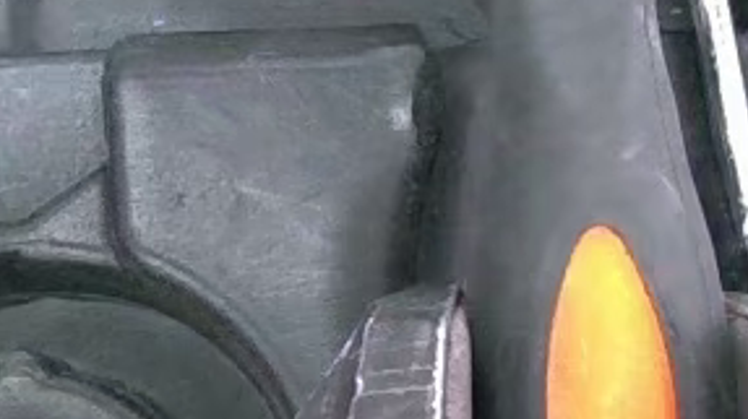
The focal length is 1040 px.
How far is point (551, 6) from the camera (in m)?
0.091
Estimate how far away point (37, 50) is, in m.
0.122
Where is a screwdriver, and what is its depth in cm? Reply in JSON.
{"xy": [572, 324], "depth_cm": 8.0}
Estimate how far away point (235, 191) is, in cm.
10.7
